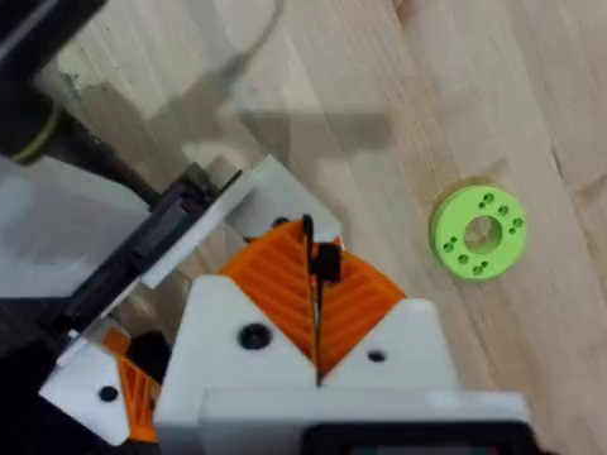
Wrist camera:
**Question:** Tell me: the point at (565, 382) or the point at (404, 312), which is nearer the camera? Reply in plain English.
**Answer:** That's the point at (404, 312).

**Question:** Looking at this photo, what's the depth of the point at (276, 51)? Reply in plain English.
**Answer:** Roughly 38.9 centimetres.

**Question:** Please give distance of the point at (412, 240) from the point at (276, 51). Reply in plain English.
**Answer:** They're about 21.1 centimetres apart.

